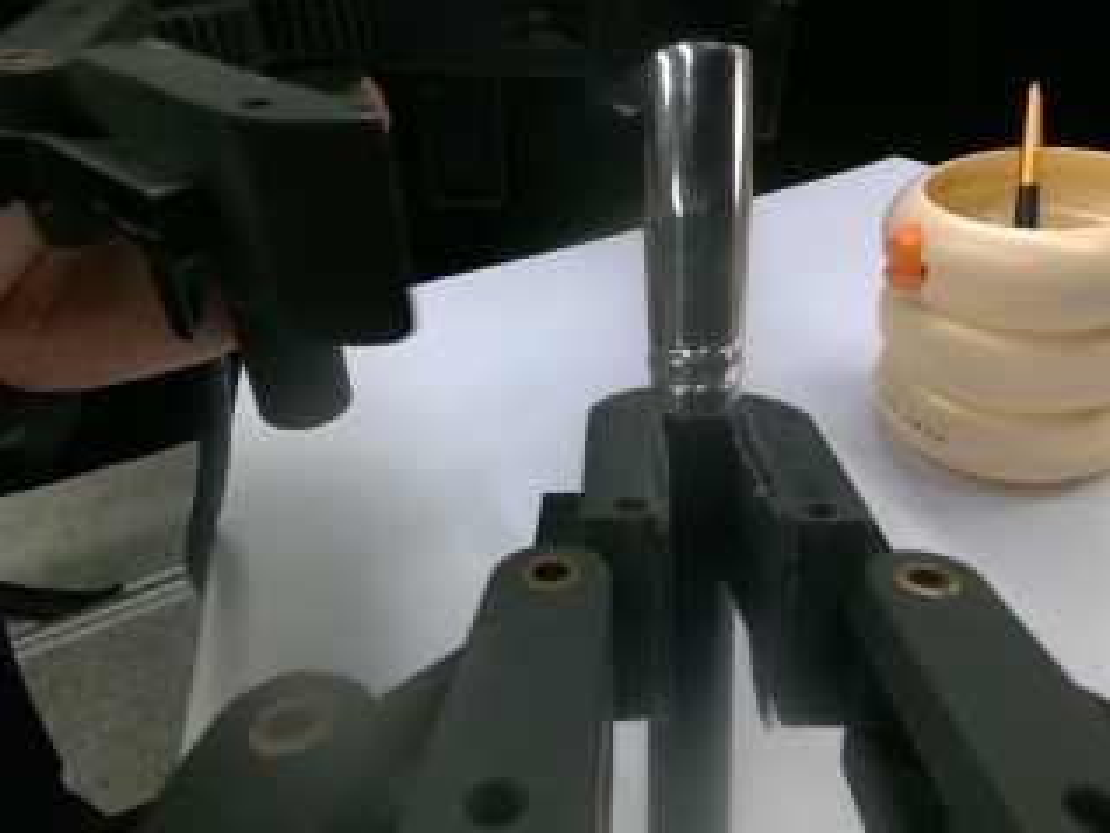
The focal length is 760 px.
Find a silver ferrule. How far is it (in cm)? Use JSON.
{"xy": [695, 124], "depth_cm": 8.0}
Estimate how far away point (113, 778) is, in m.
1.059
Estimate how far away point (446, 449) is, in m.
0.355
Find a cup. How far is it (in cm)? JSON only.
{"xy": [1031, 316], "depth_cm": 23.7}
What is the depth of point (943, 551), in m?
0.262
